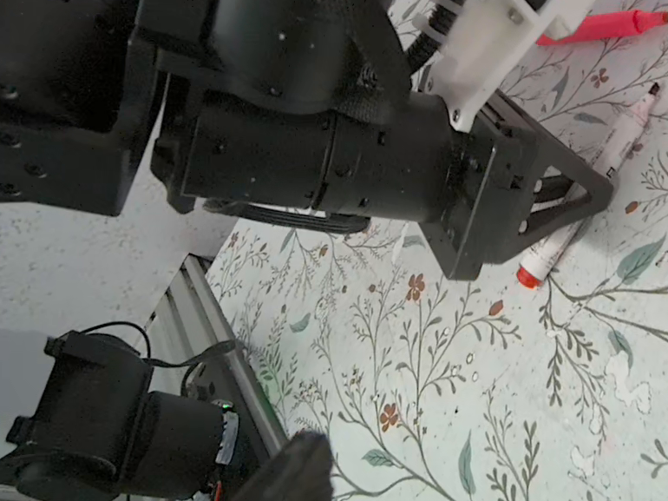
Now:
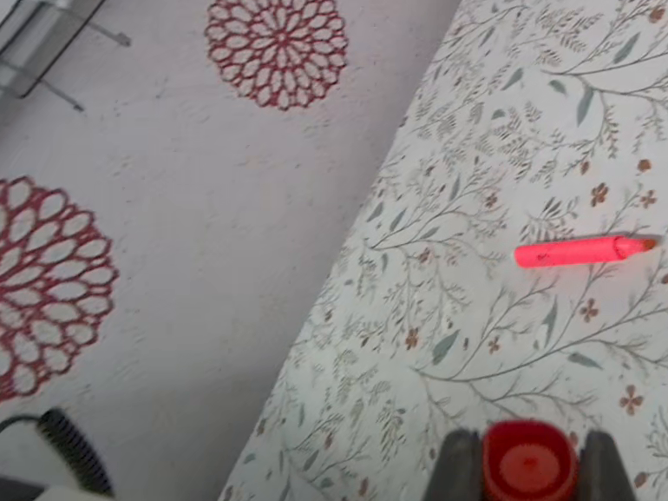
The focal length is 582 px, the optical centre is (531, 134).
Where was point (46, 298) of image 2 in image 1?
hidden
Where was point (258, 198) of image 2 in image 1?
out of view
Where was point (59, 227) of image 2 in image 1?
out of view
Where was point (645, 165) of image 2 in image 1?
out of view
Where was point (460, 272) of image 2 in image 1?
hidden
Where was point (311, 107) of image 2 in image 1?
out of view
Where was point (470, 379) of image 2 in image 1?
hidden
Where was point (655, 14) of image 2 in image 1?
out of view
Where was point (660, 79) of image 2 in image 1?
out of view
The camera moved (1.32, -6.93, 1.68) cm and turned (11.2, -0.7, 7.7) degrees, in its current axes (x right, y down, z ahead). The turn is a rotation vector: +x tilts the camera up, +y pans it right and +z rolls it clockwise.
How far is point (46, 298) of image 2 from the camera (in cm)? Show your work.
In image 1: hidden, so can't triangulate
Estimated depth ≈ 58.2 cm
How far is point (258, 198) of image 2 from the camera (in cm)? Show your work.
In image 1: out of view, so can't triangulate
Estimated depth ≈ 70.9 cm
